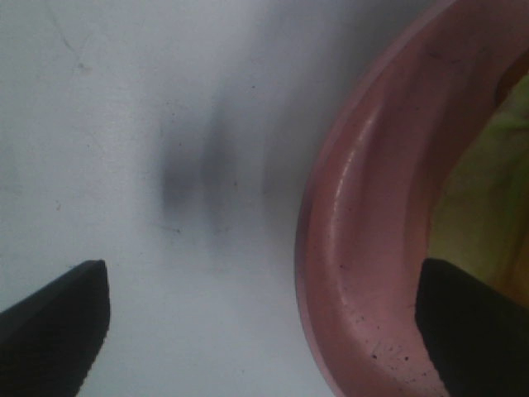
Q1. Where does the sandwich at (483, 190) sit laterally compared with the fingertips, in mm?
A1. 74 mm to the right

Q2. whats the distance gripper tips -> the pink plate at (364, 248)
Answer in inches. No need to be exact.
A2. 2 in

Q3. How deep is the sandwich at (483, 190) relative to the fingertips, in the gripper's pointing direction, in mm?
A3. 26 mm

